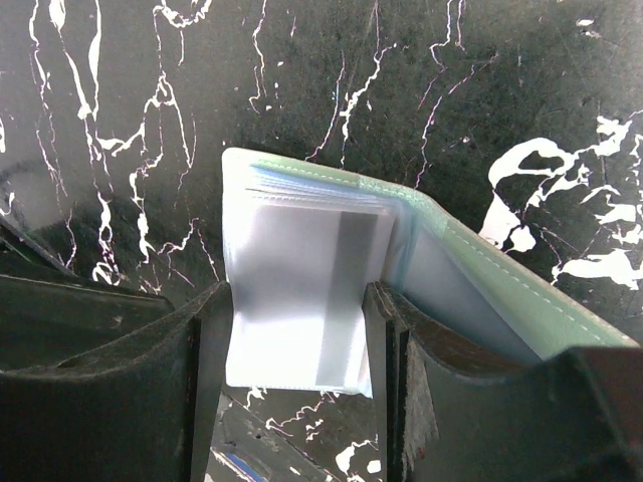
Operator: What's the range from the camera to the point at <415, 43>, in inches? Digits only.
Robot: 4.5
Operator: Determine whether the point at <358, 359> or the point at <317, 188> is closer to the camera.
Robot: point at <317, 188>
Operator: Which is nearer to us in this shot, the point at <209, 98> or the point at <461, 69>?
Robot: point at <461, 69>
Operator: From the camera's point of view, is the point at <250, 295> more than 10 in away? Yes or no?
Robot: no
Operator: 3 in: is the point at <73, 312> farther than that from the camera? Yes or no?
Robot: yes
